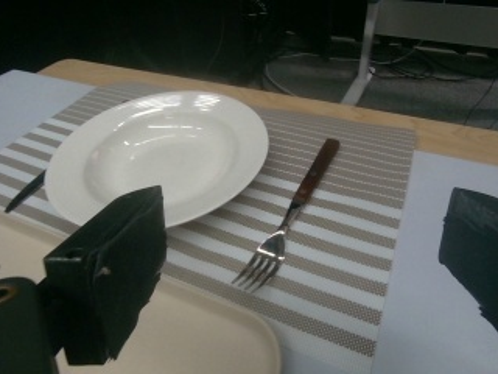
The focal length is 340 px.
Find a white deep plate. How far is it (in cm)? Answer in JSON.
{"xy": [181, 141], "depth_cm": 38.2}
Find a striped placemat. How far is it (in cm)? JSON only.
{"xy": [321, 301], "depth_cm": 24.7}
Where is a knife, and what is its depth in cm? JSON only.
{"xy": [31, 187], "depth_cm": 35.0}
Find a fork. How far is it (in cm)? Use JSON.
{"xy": [259, 271], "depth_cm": 26.8}
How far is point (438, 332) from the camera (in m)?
0.227
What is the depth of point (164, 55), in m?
1.521
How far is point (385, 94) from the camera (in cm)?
163.8
